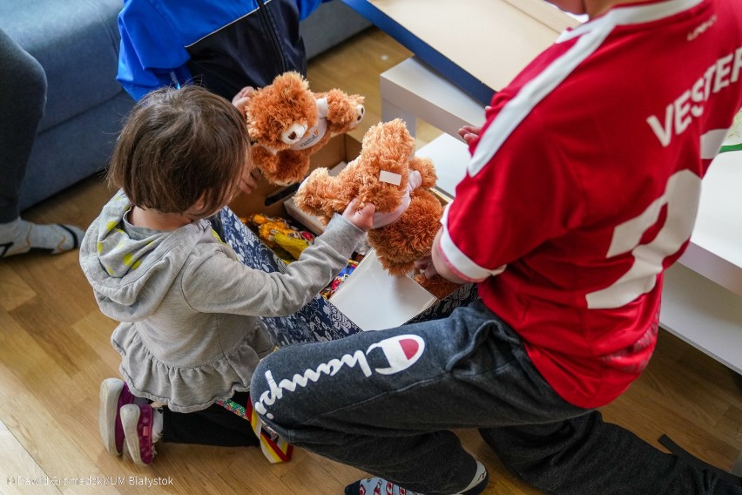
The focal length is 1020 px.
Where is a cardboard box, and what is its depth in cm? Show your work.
Position in the image: (361, 284)
Edges: (233, 203), (435, 318)
Span in the image = sqrt((435 - 233)^2 + (318 - 203)^2) = 232 px
True span ≈ 41.3 cm
Depth = focal length * true span / span in the image = 1020 * 41.3 / 232 = 181.6 cm
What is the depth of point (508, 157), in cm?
131.2
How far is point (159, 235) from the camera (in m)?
1.648
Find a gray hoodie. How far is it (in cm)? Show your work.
Position in the image: (195, 301)
Edges: (101, 307), (347, 262)
Span in the image = sqrt((347 - 101)^2 + (307 - 262)^2) = 250 px
True span ≈ 41.4 cm
Depth = focal length * true span / span in the image = 1020 * 41.4 / 250 = 168.9 cm
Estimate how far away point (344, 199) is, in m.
1.705
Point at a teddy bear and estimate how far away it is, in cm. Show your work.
Position in the image: (389, 197)
Edges: (356, 159), (452, 291)
Span in the image = sqrt((452 - 356)^2 + (291 - 159)^2) = 163 px
True span ≈ 27.5 cm
Depth = focal length * true span / span in the image = 1020 * 27.5 / 163 = 172.1 cm
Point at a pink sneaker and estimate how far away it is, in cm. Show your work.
Position in the image: (111, 413)
Edges: (111, 453), (114, 378)
Span in the image = sqrt((114 - 111)^2 + (453 - 378)^2) = 75 px
True span ≈ 14.3 cm
Depth = focal length * true span / span in the image = 1020 * 14.3 / 75 = 194.5 cm
